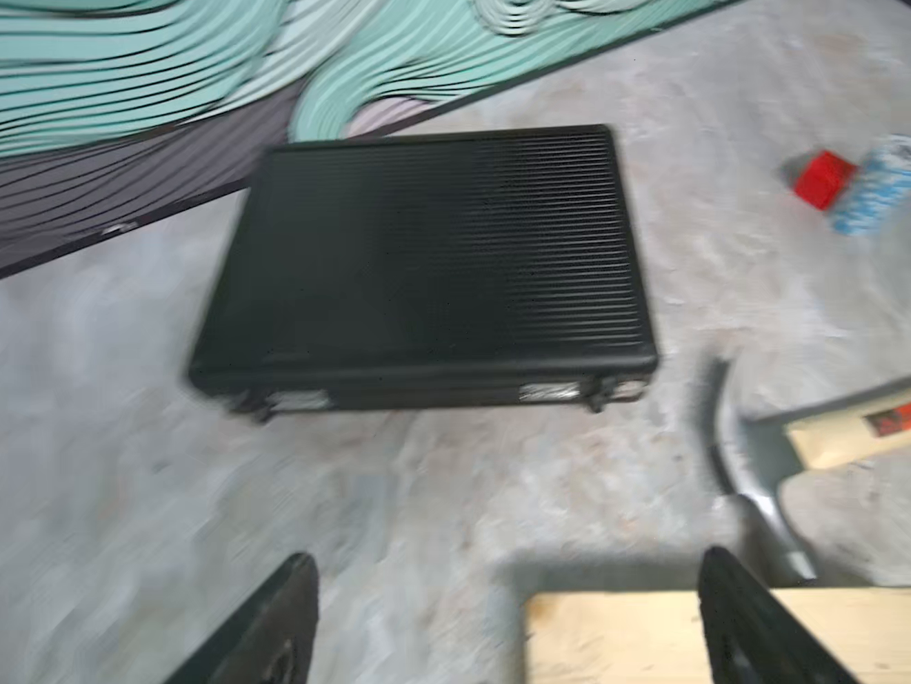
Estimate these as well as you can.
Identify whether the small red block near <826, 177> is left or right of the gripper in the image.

right

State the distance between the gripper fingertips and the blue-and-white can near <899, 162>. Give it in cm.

41.0

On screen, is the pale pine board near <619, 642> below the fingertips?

yes

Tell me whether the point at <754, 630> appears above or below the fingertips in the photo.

below

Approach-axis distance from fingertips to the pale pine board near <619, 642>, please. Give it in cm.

7.0

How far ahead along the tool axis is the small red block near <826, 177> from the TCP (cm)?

33.4

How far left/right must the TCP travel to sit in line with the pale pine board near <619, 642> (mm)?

55 right

